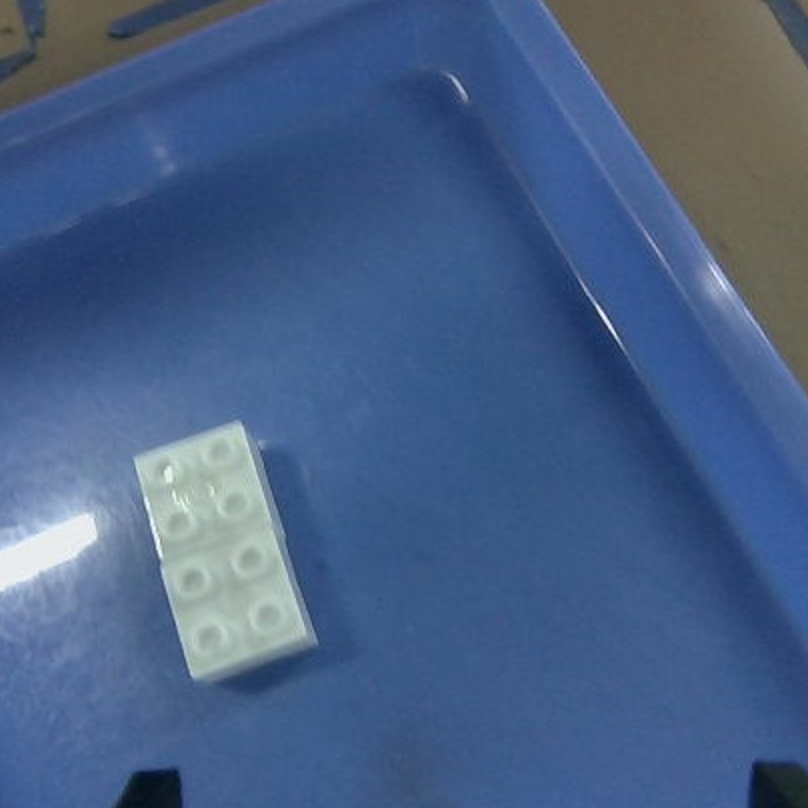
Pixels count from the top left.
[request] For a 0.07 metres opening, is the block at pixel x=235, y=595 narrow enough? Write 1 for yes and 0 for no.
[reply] 1
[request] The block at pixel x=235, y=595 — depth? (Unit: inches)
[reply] 9.7 inches.
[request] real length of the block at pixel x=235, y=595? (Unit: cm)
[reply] 6.5 centimetres.
